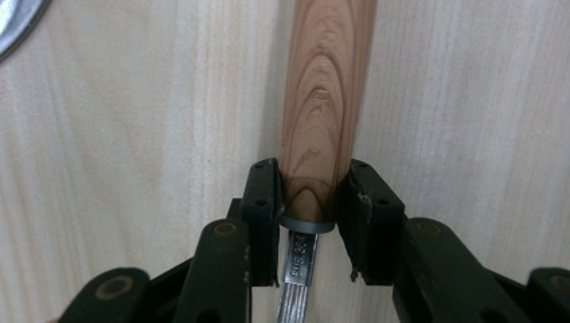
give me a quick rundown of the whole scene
Close view of a black two-jaw gripper closed around the end of a brown wood-grain handle with a grey collar and a ridged metal shaft. It's over a pale wood-grain surface. Part of a curved, shiny metal object shows in the top left corner.

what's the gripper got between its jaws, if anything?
A brown wood-grain handle, near its collar

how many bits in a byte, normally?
8 bits

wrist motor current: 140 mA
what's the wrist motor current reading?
140 mA

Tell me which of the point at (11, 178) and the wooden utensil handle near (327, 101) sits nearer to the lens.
The wooden utensil handle near (327, 101)

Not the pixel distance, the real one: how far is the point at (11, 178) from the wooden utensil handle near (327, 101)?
Approx. 5.1 inches

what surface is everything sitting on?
Pale, light wood-grain surface

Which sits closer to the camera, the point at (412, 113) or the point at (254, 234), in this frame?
The point at (254, 234)

